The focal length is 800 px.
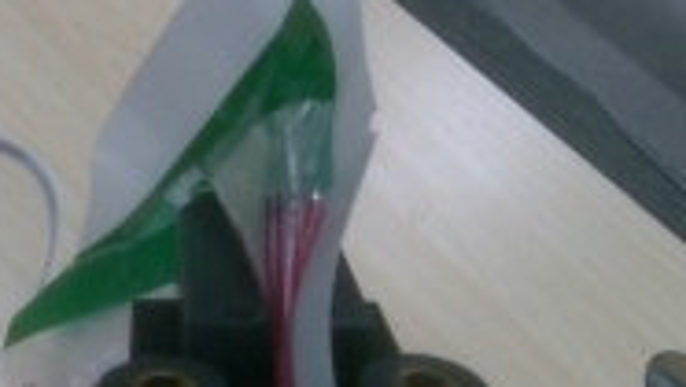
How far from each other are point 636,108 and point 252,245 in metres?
1.684

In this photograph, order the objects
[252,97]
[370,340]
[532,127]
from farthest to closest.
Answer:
[532,127] → [252,97] → [370,340]

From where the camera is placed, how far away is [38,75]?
326 mm

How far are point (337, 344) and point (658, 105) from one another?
68.60 inches

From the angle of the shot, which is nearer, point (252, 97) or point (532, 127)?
point (252, 97)

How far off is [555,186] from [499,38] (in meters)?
1.241

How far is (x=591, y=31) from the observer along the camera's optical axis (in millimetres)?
1768

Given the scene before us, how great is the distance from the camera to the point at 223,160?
0.350 ft

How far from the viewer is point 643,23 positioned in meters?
1.863

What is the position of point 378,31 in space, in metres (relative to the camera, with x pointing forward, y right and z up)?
(0.439, 0.016, 0.086)

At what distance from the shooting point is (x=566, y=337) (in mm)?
376

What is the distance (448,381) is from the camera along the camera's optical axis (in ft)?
0.243

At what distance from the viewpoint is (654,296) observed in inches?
16.36

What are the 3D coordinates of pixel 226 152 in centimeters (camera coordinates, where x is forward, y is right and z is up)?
(10.5, -1.6, 0.5)

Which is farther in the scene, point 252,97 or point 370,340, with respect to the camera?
point 252,97

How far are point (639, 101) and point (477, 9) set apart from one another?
35.8 cm

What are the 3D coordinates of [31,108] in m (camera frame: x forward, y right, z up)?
(0.316, -0.129, 0.036)

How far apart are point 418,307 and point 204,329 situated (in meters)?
0.275

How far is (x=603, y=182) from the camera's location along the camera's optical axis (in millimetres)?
447

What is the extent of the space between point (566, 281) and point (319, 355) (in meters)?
0.336

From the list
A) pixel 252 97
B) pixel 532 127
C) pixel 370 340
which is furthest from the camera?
pixel 532 127

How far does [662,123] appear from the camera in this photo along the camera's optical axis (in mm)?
1685
